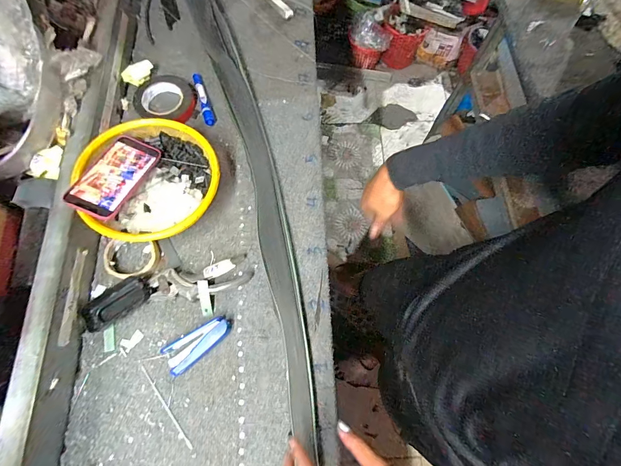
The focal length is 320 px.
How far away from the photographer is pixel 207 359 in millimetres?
526

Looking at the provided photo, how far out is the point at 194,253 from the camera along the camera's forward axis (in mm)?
589

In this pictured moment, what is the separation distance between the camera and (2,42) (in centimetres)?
45.6

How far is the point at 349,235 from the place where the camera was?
161.3 cm

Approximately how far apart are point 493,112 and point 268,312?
788 millimetres

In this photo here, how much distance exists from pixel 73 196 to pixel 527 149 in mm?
908

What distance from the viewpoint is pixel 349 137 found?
179.2 centimetres

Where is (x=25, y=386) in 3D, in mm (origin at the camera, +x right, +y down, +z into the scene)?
(-394, 213, 440)

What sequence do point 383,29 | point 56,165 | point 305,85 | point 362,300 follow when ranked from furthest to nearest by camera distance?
1. point 383,29
2. point 362,300
3. point 305,85
4. point 56,165

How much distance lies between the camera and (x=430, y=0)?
173.3cm

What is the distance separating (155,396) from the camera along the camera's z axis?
508 mm

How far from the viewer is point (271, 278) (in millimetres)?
577

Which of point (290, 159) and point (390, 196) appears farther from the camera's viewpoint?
point (290, 159)

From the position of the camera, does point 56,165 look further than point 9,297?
Yes

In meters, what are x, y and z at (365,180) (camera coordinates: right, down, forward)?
(0.299, -0.283, 1.721)

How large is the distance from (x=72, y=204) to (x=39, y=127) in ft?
0.506

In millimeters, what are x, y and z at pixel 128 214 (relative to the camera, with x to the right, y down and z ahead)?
(-319, -32, 557)

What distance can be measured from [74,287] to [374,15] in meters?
1.961

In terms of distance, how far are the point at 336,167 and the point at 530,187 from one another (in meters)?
1.077

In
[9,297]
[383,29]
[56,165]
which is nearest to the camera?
[9,297]

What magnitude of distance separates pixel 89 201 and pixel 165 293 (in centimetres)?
19.0

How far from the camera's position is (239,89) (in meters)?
0.688

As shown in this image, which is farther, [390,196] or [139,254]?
[139,254]
